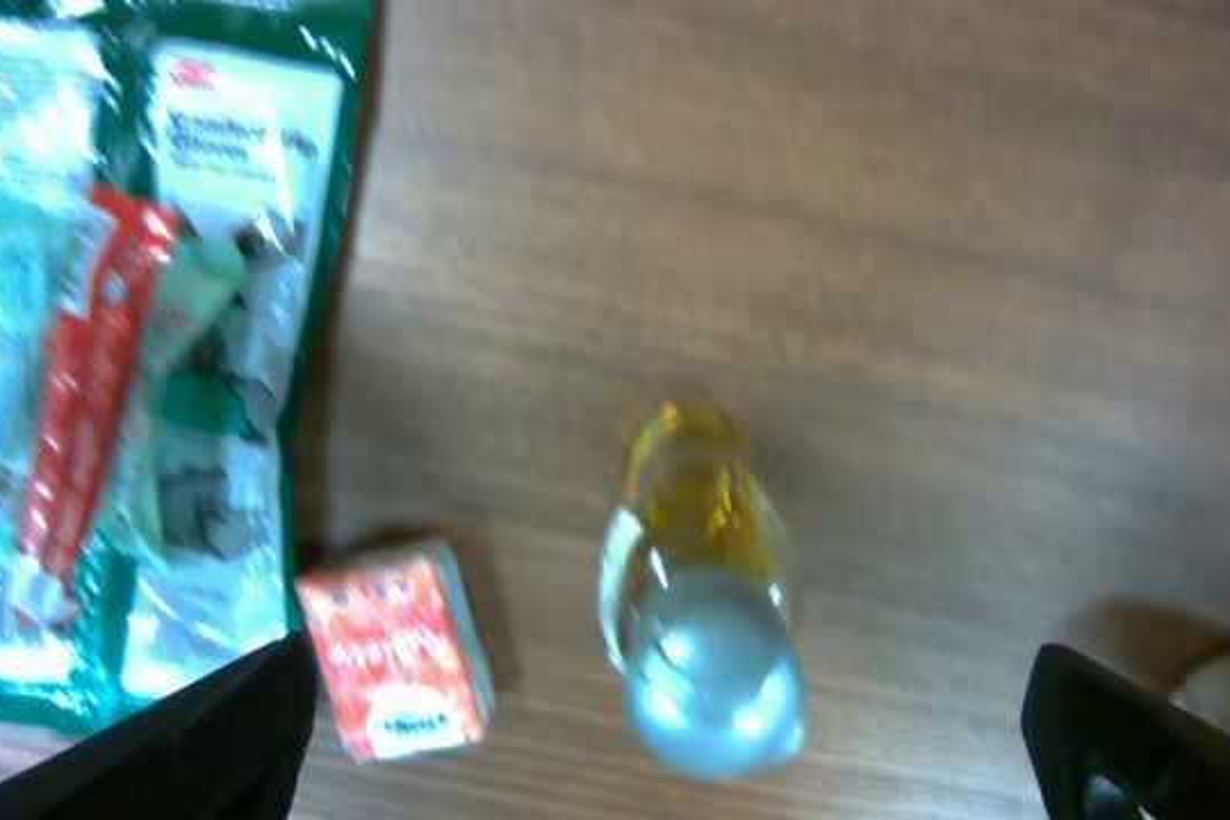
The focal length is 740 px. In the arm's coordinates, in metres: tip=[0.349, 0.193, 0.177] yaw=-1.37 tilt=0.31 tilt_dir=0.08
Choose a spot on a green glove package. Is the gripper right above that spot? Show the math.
Green glove package: at (158, 115)
Spot straight below the gripper: (653, 442)
Offset right in the picture ≈ -0.170 m
Offset up in the picture ≈ 0.113 m
Picture right, in the arm's axes = (cos(yaw), sin(yaw)) = (cos(-1.37), sin(-1.37)) = (0.199, -0.980)
Picture up, in the arm's axes = (-sin(yaw), cos(yaw)) = (0.980, 0.199)
Move = offset right × picture right + offset up × picture up = -0.170 × (0.199, -0.980) + 0.113 × (0.980, 0.199) = (0.077, 0.189) m
New position = tip + move = (0.349, 0.193) + (0.077, 0.189) = (0.426, 0.382) m
Distance to move = √(0.077² + 0.189²) = 0.204 m
Lined up (within 0.02 m)? 0.204 ≥ 0.02, so no
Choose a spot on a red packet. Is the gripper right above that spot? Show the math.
Red packet: at (390, 625)
Spot straight below the gripper: (653, 442)
Offset right in the picture ≈ -0.095 m
Offset up in the picture ≈ -0.064 m
Picture right, in the arm's axes = (cos(yaw), sin(yaw)) = (cos(-1.37), sin(-1.37)) = (0.199, -0.980)
Picture up, in the arm's axes = (-sin(yaw), cos(yaw)) = (0.980, 0.199)
Move = offset right × picture right + offset up × picture up = -0.095 × (0.199, -0.980) + (-0.064) × (0.980, 0.199) = (-0.082, 0.080) m
New position = tip + move = (0.349, 0.193) + (-0.082, 0.080) = (0.267, 0.273) m
Distance to move = √((-0.082)² + 0.080²) = 0.115 m
Lined up (within 0.02 m)? 0.115 ≥ 0.02, so no
